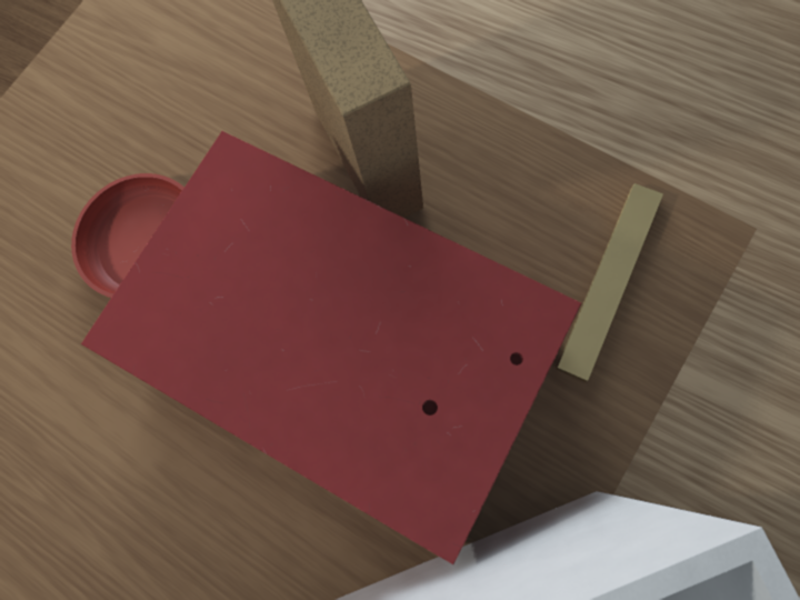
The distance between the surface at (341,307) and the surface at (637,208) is 19 centimeters.
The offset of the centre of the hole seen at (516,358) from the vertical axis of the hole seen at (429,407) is 5 centimeters.
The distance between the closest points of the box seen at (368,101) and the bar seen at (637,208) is 11 centimeters.
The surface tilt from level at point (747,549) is 0°.
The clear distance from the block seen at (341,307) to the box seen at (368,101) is 1 centimeter.
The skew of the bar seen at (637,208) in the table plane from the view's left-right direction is 65°.
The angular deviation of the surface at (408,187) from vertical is 0°.
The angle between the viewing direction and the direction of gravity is 15°.
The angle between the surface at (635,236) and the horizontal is 0°.
